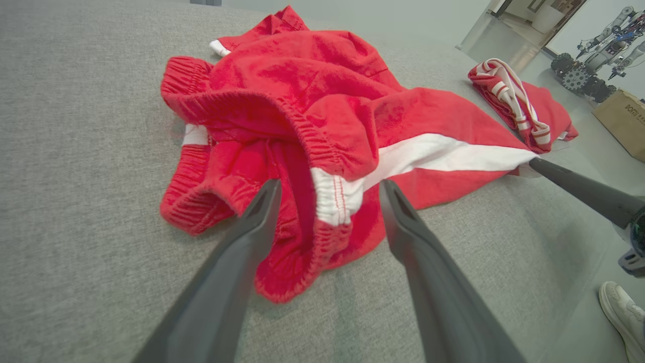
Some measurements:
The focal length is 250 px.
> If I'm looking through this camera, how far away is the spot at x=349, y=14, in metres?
0.713 m
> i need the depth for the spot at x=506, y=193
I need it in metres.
0.239 m
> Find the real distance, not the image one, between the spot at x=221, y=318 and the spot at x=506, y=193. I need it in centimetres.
27.3 cm
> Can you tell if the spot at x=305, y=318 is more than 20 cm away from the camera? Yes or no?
no
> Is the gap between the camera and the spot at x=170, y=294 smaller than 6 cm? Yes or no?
no
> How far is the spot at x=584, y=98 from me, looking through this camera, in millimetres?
2529 mm
